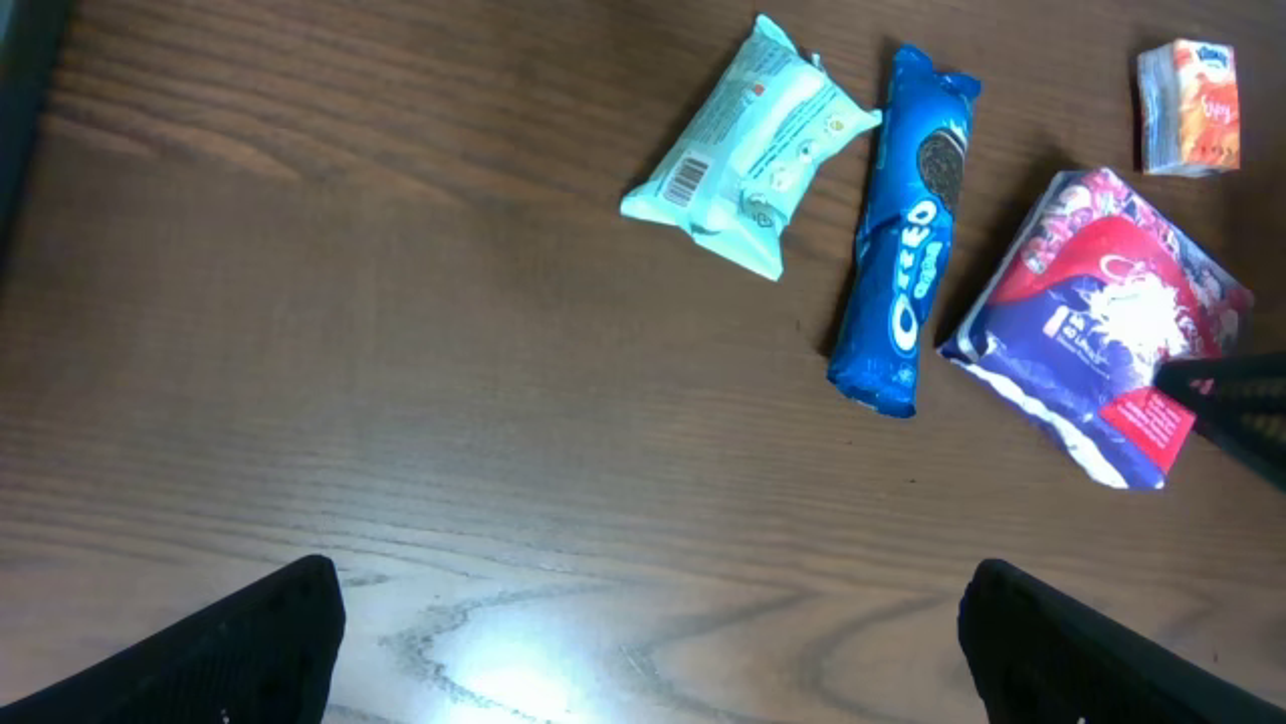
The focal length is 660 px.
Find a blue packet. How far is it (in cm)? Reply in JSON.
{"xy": [905, 234], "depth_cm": 33.4}
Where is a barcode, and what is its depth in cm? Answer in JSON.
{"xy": [686, 182], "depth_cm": 31.0}
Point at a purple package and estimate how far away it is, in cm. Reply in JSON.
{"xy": [1110, 300], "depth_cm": 32.7}
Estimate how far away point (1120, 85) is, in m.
0.401
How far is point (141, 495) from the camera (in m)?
0.288
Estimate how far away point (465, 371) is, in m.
0.318
